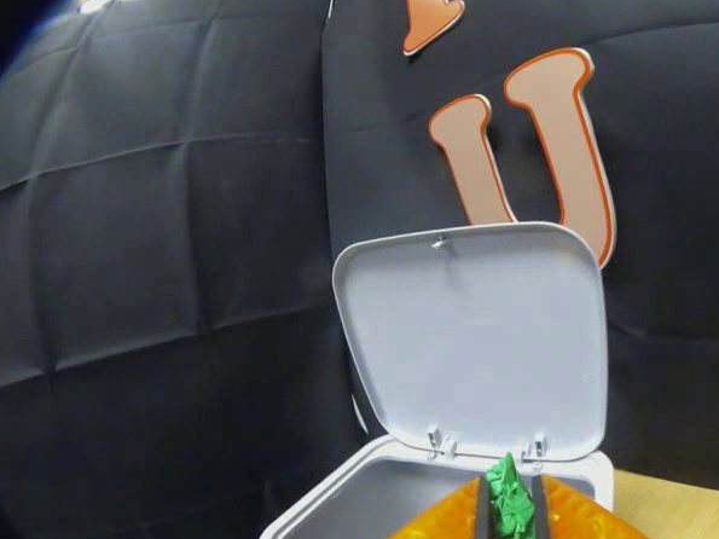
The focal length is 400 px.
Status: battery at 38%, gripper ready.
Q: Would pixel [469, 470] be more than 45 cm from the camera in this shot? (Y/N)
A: N.
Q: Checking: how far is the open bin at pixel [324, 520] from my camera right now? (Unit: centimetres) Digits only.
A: 23.9
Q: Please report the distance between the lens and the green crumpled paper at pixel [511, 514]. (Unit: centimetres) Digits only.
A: 10.0
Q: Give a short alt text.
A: Gripper holding a green crumpled item by an open white bin.
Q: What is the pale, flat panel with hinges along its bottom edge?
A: A raised bin lid
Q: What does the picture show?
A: An orange gripper holds a crumpled green item near an open white bin, with dark fabric and orange-edged shapes behind it.
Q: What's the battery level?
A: The battery is at 38%.
